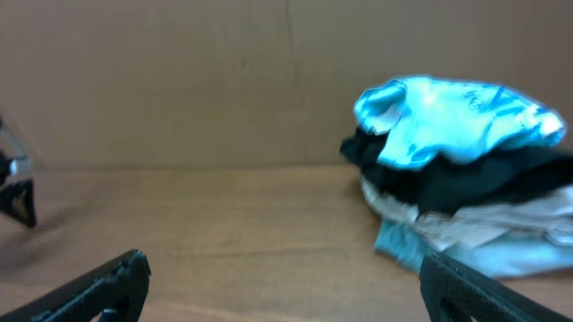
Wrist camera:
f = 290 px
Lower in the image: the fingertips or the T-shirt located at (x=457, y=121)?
the fingertips
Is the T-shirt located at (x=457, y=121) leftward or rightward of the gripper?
right
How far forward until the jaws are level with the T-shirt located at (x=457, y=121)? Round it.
approx. 25 centimetres
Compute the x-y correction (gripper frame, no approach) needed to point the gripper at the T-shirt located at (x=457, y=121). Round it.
20 centimetres to the right / 3 centimetres down
